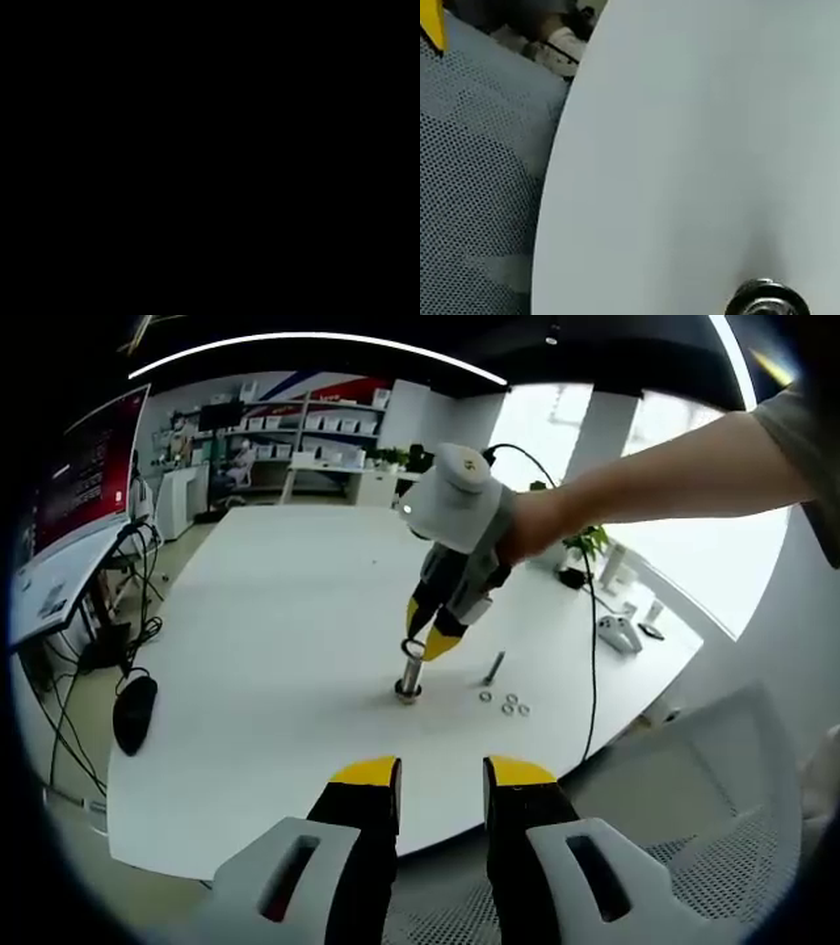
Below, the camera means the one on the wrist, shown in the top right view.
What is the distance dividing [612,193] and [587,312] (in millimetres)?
94

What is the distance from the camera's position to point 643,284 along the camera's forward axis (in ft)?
0.70

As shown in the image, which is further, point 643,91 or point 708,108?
point 643,91

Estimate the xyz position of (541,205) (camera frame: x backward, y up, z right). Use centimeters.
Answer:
(-26.7, -3.8, -7.9)

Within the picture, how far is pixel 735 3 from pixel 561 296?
11.80 inches

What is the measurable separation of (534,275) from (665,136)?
16.1 centimetres

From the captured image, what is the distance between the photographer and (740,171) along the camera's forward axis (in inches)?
8.34

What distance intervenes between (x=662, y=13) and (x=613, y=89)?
9.1 cm

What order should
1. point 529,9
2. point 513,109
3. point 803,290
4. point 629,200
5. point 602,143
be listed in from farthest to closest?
point 529,9
point 513,109
point 602,143
point 629,200
point 803,290

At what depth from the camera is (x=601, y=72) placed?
11.43 inches

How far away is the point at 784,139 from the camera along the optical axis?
0.678ft

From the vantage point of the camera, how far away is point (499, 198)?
278mm

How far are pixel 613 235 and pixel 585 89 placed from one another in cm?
13.6

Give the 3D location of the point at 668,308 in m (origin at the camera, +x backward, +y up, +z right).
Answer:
(-0.201, -0.104, 0.021)

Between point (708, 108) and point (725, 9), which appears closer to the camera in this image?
point (708, 108)

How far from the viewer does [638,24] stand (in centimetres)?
29.6

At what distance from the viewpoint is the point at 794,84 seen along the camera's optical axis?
8.56 inches

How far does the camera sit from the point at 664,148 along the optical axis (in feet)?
0.79

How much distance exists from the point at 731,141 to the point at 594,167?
112 mm

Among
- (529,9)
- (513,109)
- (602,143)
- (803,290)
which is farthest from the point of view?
(529,9)

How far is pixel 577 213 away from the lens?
0.25 metres

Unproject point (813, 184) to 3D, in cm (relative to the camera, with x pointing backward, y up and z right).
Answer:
(-18.9, -1.8, 12.5)
